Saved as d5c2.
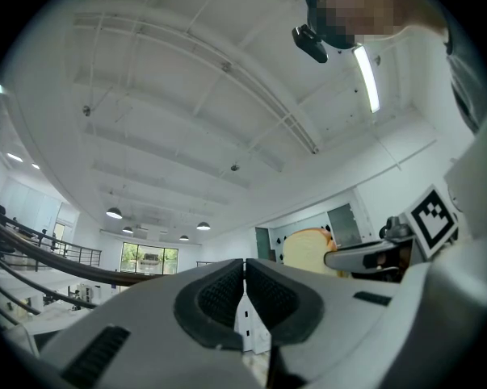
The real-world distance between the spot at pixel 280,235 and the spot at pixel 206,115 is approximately 17.4 feet.
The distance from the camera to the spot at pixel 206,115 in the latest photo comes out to 7.2 feet.
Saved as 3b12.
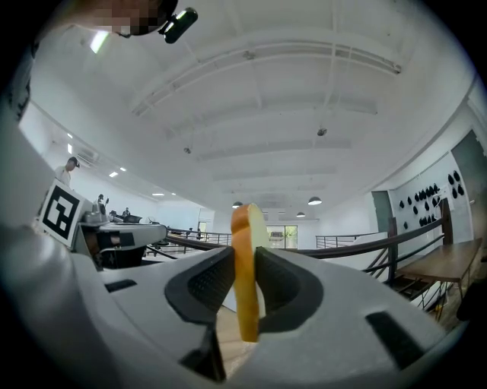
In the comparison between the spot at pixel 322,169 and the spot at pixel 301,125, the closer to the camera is the spot at pixel 301,125.
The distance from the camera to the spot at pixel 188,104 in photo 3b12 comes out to 6.8 feet.
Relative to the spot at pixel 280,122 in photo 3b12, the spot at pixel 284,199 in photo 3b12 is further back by 13.5 feet.
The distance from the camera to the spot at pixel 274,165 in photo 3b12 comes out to 14.0 feet.
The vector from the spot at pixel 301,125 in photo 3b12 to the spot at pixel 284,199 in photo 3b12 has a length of 15.6 feet.
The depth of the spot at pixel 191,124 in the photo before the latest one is 7.0 feet.
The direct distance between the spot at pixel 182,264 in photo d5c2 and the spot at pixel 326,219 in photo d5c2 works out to 24.6 feet.
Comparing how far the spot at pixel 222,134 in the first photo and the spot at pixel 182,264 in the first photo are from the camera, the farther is the spot at pixel 182,264 in the first photo.
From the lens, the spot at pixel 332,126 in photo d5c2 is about 7.8 feet away.
